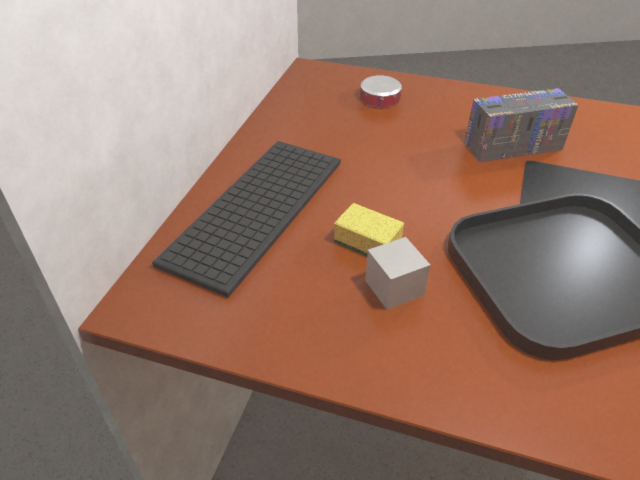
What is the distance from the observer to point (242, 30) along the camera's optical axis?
999 millimetres

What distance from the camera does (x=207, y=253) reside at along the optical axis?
796 millimetres

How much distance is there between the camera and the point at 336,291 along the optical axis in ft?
2.506

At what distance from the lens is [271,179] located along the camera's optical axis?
926 millimetres

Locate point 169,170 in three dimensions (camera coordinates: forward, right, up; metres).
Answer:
(0.855, -0.234, 0.108)

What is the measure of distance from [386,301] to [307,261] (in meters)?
0.140

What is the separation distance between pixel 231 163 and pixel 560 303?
1.929 ft

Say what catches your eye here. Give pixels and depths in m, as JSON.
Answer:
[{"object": "keyboard", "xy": [247, 219], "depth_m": 0.850}, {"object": "can", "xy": [380, 91], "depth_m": 1.117}]

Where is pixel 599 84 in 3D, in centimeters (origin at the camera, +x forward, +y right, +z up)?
(290.3, 147.6, 82.1)

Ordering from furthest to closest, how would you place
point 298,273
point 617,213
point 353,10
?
point 353,10, point 617,213, point 298,273

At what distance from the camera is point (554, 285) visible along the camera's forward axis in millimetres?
766

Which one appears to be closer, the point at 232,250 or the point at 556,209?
the point at 232,250

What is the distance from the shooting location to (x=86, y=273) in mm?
709

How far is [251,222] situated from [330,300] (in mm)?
189

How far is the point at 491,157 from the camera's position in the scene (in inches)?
39.10

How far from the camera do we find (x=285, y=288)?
76.8cm

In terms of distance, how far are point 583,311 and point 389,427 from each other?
0.312m

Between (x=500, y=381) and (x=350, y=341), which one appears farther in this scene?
(x=350, y=341)
